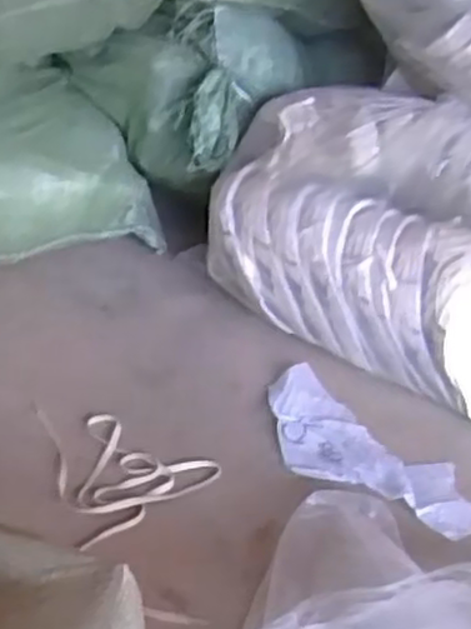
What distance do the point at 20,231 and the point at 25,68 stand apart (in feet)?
0.94

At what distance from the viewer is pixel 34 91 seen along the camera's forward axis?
4.246ft

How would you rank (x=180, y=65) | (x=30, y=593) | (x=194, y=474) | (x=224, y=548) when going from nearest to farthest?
(x=30, y=593) → (x=224, y=548) → (x=194, y=474) → (x=180, y=65)

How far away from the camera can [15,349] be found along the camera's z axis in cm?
113.0

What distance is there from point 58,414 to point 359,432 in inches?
13.93

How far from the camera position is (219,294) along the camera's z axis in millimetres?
1210

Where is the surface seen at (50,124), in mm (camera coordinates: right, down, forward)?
(-253, -257, 1216)

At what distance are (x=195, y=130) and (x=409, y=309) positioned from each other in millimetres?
396

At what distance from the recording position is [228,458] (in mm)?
962

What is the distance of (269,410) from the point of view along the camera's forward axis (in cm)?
102.9

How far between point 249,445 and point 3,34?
2.102 ft

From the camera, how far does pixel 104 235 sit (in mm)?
1276

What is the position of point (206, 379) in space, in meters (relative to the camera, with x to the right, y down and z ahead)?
(-0.036, 0.081, 1.079)

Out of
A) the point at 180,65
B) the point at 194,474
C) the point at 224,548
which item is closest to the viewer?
the point at 224,548

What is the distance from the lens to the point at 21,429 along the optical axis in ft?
3.29

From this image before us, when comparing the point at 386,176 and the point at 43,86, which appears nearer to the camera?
the point at 386,176

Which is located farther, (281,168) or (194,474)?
(281,168)

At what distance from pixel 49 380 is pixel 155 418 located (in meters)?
0.16

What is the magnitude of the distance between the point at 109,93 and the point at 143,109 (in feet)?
0.21

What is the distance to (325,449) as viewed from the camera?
3.203ft

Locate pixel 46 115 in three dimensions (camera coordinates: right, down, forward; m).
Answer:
(-0.261, -0.272, 1.230)

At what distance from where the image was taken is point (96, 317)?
3.896 feet

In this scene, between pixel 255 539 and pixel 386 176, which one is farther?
pixel 386 176
